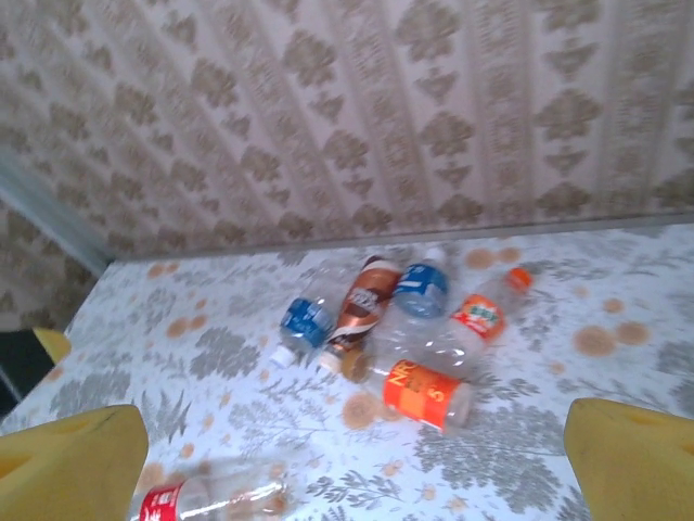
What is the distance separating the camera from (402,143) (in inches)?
22.55

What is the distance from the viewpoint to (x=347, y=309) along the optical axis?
1.822 feet

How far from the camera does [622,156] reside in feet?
1.714

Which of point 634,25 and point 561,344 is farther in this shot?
point 561,344

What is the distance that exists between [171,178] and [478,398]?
1.928 feet

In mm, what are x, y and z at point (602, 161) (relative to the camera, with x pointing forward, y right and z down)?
(533, 321, -126)

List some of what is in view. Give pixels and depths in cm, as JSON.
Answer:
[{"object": "orange cap", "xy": [521, 279], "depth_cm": 51.7}]

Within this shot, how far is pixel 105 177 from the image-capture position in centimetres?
74.8

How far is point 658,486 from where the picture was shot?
6.8 cm

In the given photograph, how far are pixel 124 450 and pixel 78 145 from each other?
769 millimetres

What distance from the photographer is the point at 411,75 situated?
49.6 cm

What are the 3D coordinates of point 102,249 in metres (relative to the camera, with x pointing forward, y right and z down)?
(0.920, -0.543, -0.024)

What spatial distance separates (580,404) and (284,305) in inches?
23.55

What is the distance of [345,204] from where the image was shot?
683 millimetres

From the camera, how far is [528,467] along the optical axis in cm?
41.9

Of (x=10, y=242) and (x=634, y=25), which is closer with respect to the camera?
(x=634, y=25)

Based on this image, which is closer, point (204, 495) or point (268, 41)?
point (204, 495)

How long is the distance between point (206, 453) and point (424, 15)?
0.581 m
